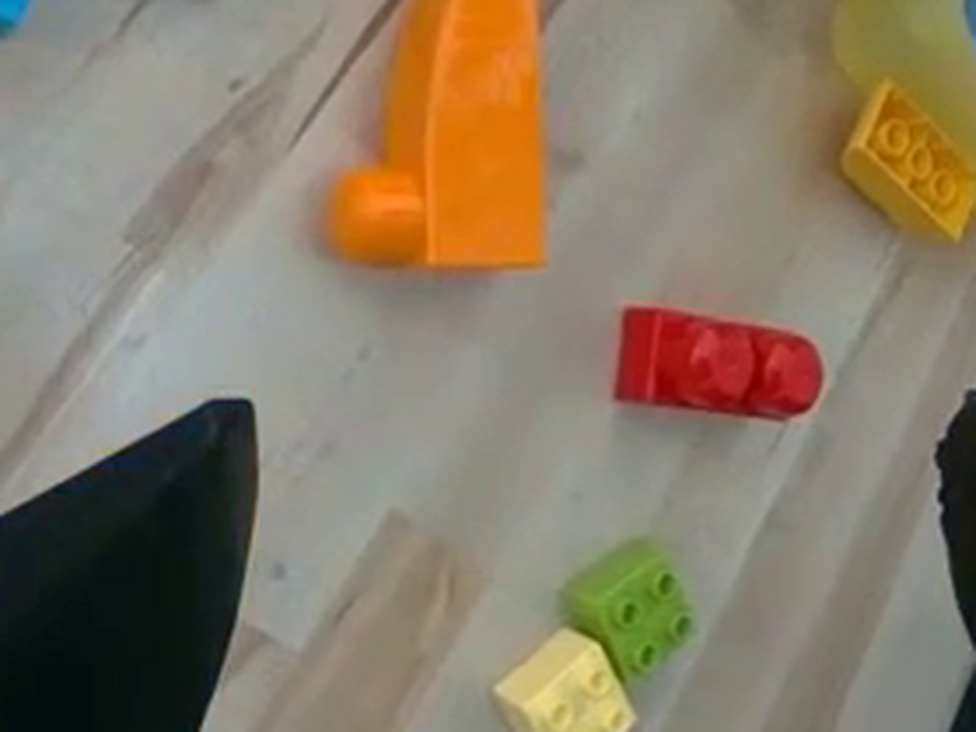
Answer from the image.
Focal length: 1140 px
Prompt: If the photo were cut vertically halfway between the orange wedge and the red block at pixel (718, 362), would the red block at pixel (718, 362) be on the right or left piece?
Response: right

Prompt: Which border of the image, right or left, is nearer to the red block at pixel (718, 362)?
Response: right

